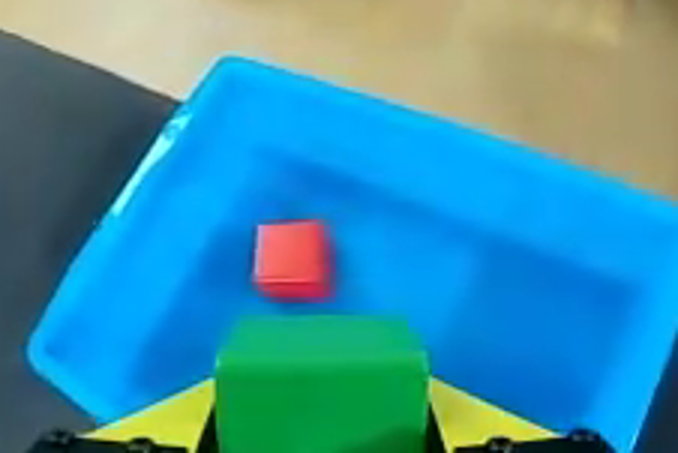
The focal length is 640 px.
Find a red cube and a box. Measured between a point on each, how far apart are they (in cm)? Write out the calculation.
Red cube: at (292, 256), depth ≈ 27.7 cm
Box: at (613, 328), depth ≈ 26.0 cm
Offset in the image plane ≈ 14.7 cm
Depth offset = 27.7 − 26.0 = 1.7 cm
Distance = √(offset in the image plane² + depth offset²) = √(14.7² + 1.7²) = 14.8 cm
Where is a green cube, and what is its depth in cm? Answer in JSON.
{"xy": [322, 418], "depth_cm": 9.4}
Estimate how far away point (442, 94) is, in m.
1.229
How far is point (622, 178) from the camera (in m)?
1.069
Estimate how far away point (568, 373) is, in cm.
25.6
